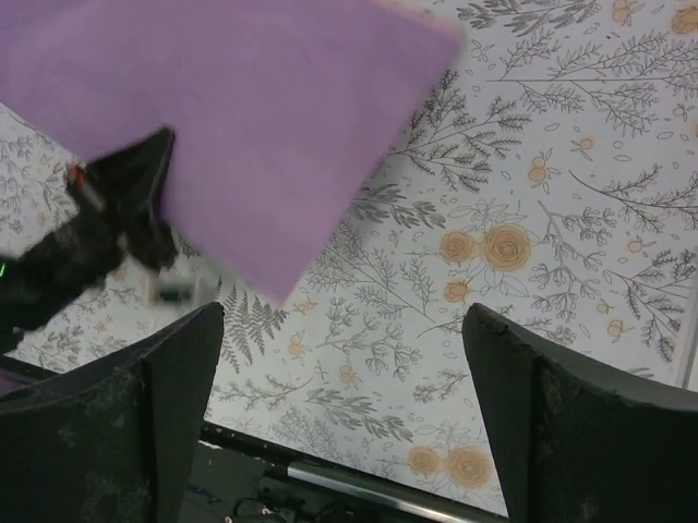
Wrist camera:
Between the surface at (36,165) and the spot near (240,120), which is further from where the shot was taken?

The surface at (36,165)

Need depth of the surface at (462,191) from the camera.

Approximately 36.8 centimeters

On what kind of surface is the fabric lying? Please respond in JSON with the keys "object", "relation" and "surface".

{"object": "fabric", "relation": "on", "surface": "white covering with a botanical print"}

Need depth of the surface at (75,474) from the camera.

Approximately 6.9 centimeters

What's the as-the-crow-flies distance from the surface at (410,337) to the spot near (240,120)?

Approximately 25.3 centimeters

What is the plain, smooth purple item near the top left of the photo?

It is a piece of purple fabric.

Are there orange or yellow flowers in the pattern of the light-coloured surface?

Yes, there are.

